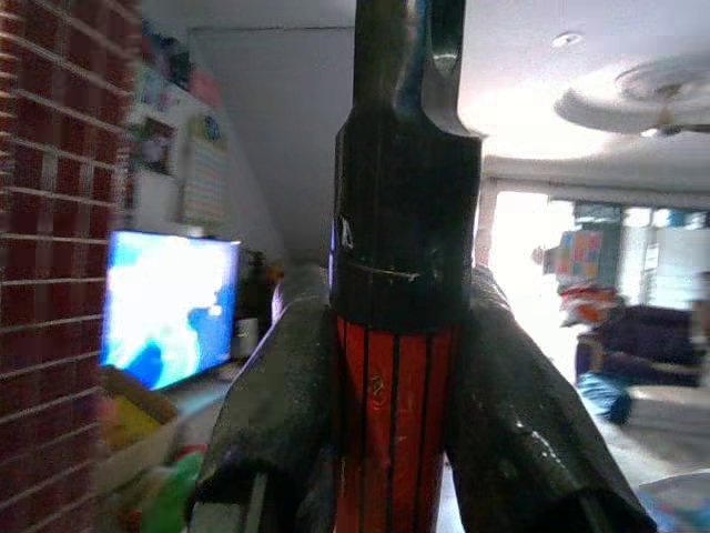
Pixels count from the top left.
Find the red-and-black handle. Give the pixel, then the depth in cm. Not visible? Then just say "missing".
391,405, 6.9 centimetres
